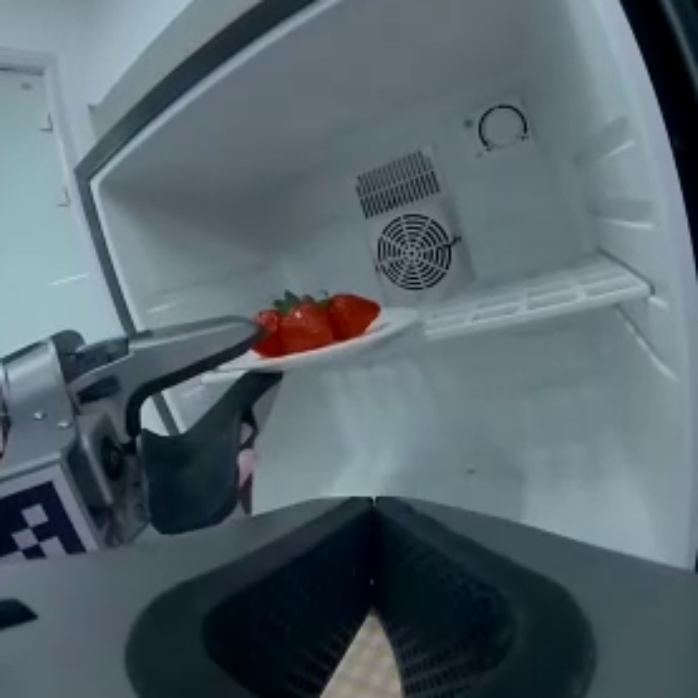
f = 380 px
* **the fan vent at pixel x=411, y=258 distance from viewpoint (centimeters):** 39.2
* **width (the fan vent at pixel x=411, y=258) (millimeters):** 82
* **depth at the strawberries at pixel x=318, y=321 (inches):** 9.0
